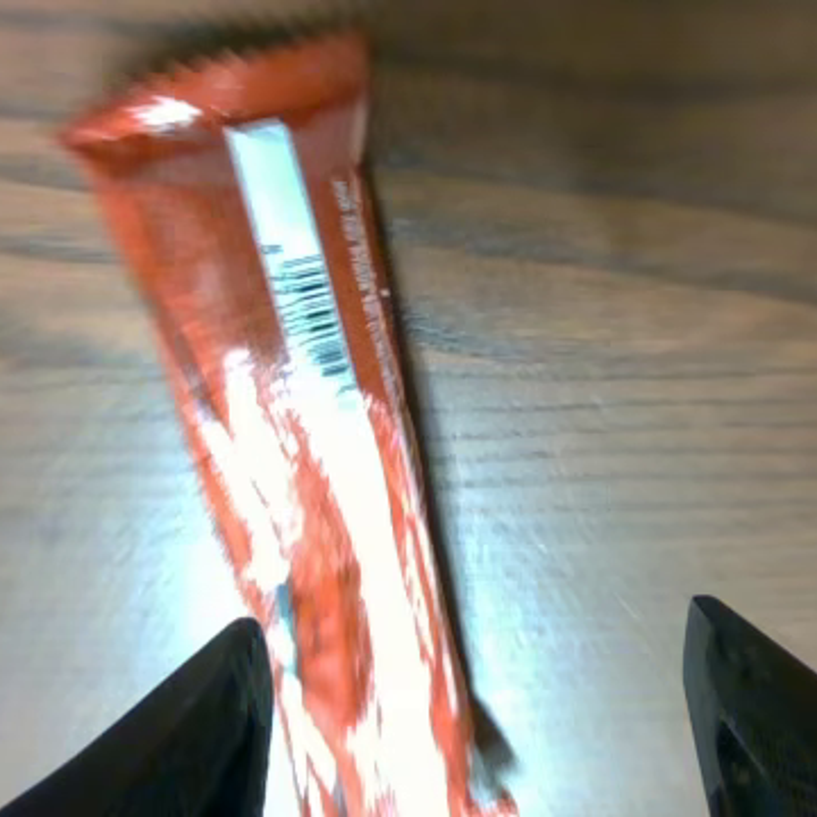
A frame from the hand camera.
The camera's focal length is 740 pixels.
Q: distance left right from fingers to the orange snack packet? Give it in cm.
A: 3.9 cm to the left
Q: Up or down, and how much, to bring the fingers in line with the orange snack packet in the wrist camera picture? Give it in cm.
A: 5.9 cm up
